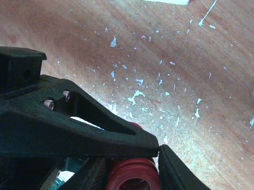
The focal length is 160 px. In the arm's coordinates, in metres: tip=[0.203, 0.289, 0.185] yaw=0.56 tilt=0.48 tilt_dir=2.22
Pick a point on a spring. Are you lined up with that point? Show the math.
Spring: pixel (133, 182)
Going straight down, the gripper lands at: (134, 153)
Offset right in the picture: about 0.000 m
Offset up in the picture: about -0.015 m
Picture right, in the arm's axes = (cos(yaw), sin(yaw)) = (cos(0.56), sin(0.56)) = (0.847, 0.531)
Picture up, in the arm's axes = (-sin(yaw), cos(yaw)) = (-0.531, 0.847)
Move = offset right * picture right + offset up * picture up = 0.000 * (0.847, 0.531) + (-0.015) * (-0.531, 0.847) = (0.008, -0.013) m
Target = tip + move = (0.203, 0.289) + (0.008, -0.013) = (0.211, 0.276) m
Length of the move = sqrt(0.008^2 + (-0.013)^2) = 0.015 m
Lined up (within 0.02 m)? 0.015 < 0.02, so yes
